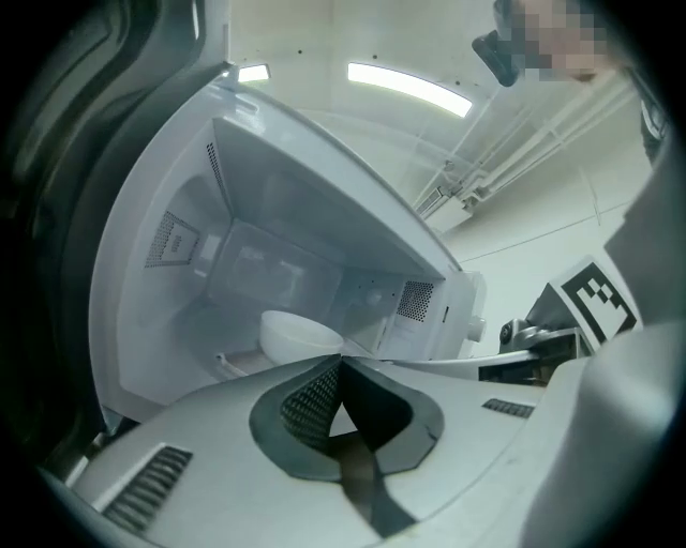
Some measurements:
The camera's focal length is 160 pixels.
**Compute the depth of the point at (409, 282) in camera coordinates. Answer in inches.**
9.3

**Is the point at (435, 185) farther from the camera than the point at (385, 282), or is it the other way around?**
point at (435, 185)

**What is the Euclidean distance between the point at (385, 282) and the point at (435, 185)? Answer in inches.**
118.7

